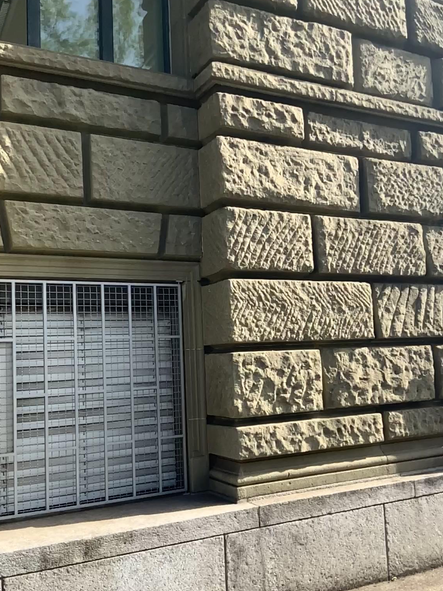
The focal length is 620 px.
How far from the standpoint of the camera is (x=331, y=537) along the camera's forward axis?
420 centimetres

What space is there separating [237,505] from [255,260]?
167 cm

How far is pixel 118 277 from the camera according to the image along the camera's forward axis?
438 cm

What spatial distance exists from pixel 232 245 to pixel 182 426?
136 cm

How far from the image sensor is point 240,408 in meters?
4.21

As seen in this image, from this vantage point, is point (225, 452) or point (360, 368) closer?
point (225, 452)

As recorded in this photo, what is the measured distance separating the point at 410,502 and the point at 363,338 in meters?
1.25

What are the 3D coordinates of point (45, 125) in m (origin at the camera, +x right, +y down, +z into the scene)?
(-1.16, -1.11, 4.15)

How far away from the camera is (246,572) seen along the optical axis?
3.90 m

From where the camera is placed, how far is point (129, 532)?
3.59 m

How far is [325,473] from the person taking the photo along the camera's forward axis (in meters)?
4.47

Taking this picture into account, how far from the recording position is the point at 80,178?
167 inches

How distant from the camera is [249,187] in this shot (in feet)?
14.6

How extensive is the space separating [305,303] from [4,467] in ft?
7.59

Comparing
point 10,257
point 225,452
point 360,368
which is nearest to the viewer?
point 10,257

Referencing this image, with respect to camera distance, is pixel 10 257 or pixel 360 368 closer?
pixel 10 257

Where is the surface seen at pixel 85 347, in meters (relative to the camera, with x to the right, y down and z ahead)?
(-0.94, 0.36, 4.33)

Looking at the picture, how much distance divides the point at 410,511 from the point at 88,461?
92.7 inches

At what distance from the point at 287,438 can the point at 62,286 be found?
187 cm

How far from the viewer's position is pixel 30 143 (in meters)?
4.09

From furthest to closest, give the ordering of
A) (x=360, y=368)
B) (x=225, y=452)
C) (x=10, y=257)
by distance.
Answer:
(x=360, y=368) → (x=225, y=452) → (x=10, y=257)

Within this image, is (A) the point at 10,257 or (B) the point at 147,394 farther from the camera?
(B) the point at 147,394

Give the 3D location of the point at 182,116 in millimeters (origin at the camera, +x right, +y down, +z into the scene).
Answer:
(-288, -1315, 4641)
